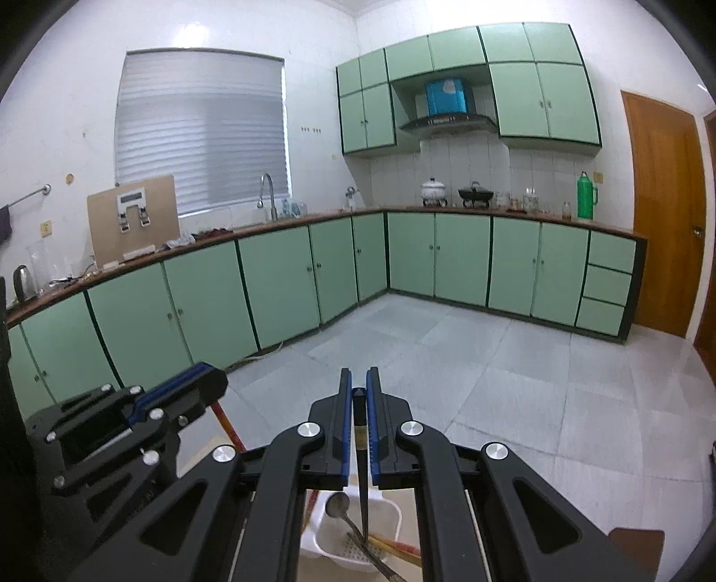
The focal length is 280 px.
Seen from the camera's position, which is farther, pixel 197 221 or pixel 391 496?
pixel 197 221

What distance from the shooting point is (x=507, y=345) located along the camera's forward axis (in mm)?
1513

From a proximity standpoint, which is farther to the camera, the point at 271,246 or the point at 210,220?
the point at 210,220

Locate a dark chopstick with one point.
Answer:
(360,448)

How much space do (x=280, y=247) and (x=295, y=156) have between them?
3.474 ft

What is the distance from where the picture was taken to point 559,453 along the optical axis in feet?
2.424

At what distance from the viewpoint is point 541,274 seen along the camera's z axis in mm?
1566

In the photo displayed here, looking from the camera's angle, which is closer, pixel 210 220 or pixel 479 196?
pixel 210 220

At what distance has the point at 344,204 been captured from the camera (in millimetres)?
2580

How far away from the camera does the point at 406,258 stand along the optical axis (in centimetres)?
227.9

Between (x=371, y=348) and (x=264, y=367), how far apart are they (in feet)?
2.126

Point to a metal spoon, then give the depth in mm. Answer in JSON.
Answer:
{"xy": [337, 505], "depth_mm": 202}

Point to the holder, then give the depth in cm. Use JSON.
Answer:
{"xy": [394, 515], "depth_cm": 20.0}

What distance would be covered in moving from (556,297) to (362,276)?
148.1 cm

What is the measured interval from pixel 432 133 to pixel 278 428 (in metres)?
2.444

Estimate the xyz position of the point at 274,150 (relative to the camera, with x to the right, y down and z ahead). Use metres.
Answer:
(-0.674, -1.246, 1.890)

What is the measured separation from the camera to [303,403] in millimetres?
1217

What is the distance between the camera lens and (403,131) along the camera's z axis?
6.739ft

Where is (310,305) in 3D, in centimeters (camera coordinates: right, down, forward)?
(-31.4, 0.4, 179.0)

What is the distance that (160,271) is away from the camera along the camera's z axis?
3.432ft
